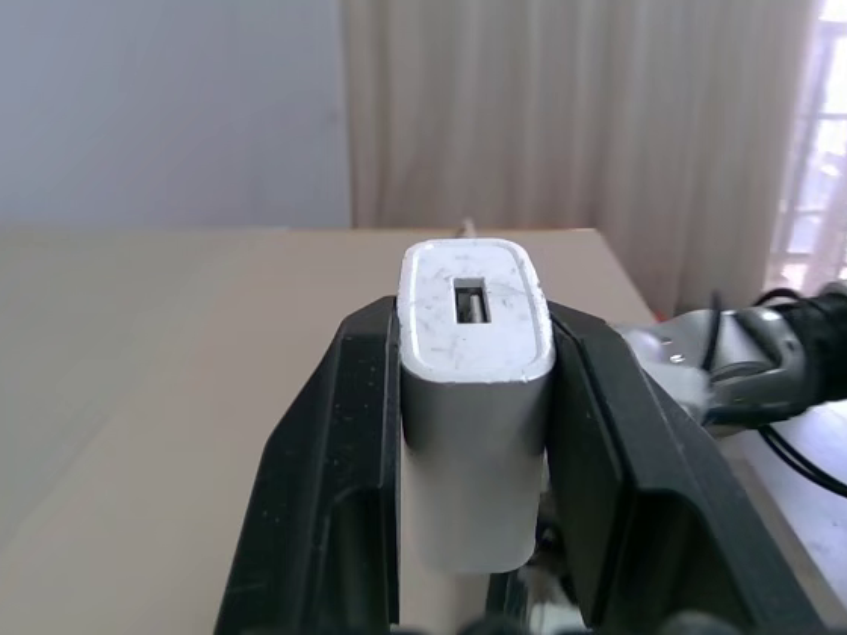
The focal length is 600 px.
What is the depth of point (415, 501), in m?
0.09
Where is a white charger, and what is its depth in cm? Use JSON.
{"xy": [474, 392], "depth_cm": 7.9}
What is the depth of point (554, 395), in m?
0.08
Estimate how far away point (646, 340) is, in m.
0.32
